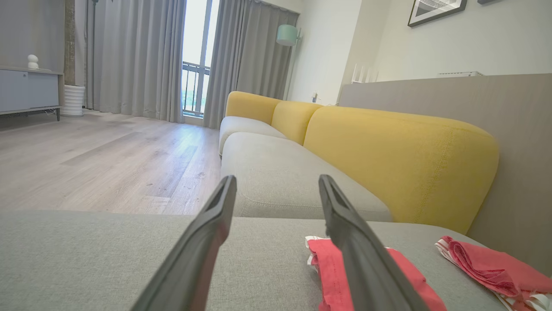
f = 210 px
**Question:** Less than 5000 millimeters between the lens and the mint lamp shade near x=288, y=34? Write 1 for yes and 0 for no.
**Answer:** 1

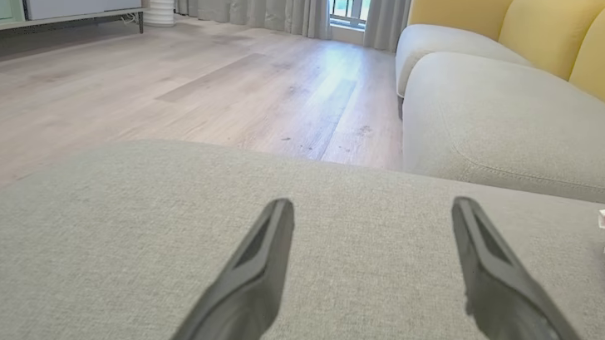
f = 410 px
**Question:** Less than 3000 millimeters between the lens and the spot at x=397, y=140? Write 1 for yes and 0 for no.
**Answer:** 1

